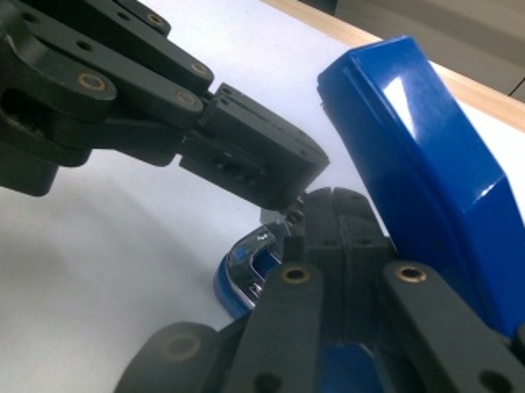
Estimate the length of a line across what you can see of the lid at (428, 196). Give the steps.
Real size ≈ 2.6 cm
Edge pixels: (383, 219), (496, 162)
Size in pixels = sqrt((496 - 383)^2 + (219 - 162)^2) = 127 px
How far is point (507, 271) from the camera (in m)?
0.069
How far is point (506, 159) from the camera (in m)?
0.225
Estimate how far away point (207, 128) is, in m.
0.098
